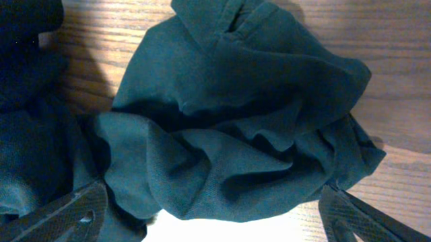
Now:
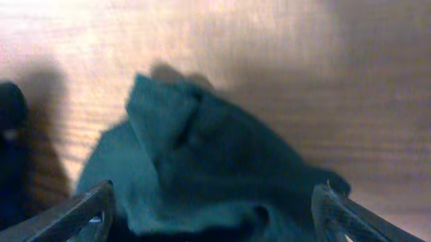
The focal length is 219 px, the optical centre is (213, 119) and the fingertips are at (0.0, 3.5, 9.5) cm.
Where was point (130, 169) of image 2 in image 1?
[178, 61]
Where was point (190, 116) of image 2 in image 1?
[238, 8]
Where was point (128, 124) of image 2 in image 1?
[175, 18]
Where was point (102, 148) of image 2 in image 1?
[148, 42]
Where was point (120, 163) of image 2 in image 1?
[167, 57]
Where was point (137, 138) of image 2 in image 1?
[187, 28]
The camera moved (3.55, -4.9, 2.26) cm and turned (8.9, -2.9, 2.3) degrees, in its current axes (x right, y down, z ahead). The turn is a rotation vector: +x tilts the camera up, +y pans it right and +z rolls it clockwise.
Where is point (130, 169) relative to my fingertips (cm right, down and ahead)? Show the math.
Match in image 1: (178, 61)
Lens distortion: small
With the camera's turn undone = (178, 61) rotated by (-8.9, 2.9, -2.3) degrees = (189, 98)
Disparity in y = 98 - 169 = -71 px
Pixels from centre = 98 - 119 = -21 px
Depth = (focal length × move down - pixels from centre × move ahead) / disparity = (219 × (-4.9) - (-21) × 2.26) / (-71) = (-1073.1 - (-47.46)) / (-71) = -1025.64 / (-71) = 14.4 cm
Right of the camera = (x - centre x) × depth / focal length = (130 - 213) × 14.4 / 219 = -5.5 cm
Down from the camera = (y - centre y) × depth / focal length = (169 - 119) × 14.4 / 219 = 3.3 cm
From the fingertips = (right, down, depth) - fingertips = (-5.5, 3.3, 14.4) - (0.0, 3.5, 9.5) = (-5.5, -0.2, 4.9) cm
Between the fingers? no
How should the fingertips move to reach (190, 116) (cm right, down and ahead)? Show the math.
Match in image 1: (238, 8)
Lens distortion: small
With the camera's turn undone = (238, 8) rotated by (-8.9, 2.9, -2.3) degrees = (244, 46)
Disparity in y = 46 - 116 = -70 px
Pixels from centre = 46 - 119 = -73 px
Depth = (focal length × move down - pixels from centre × move ahead) / disparity = (219 × (-4.9) - (-73) × 2.26) / (-70) = (-1073.1 - (-164.98)) / (-70) = -908.12 / (-70) = 13.0 cm
Right of the camera = (x - centre x) × depth / focal length = (190 - 213) × 13.0 / 219 = -1.4 cm
Down from the camera = (y - centre y) × depth / focal length = (116 - 119) × 13.0 / 219 = -0.2 cm
From the fingertips = (right, down, depth) - fingertips = (-1.4, -0.2, 13.0) - (0.0, 3.5, 9.5) = (-1.4, -3.7, 3.5) cm
Between the fingers? no
